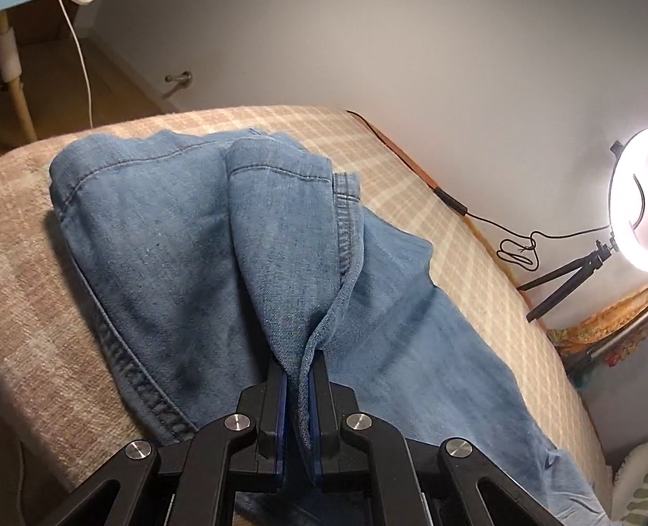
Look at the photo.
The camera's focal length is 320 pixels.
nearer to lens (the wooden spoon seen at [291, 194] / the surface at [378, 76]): Wooden spoon not found
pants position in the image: [198, 242]
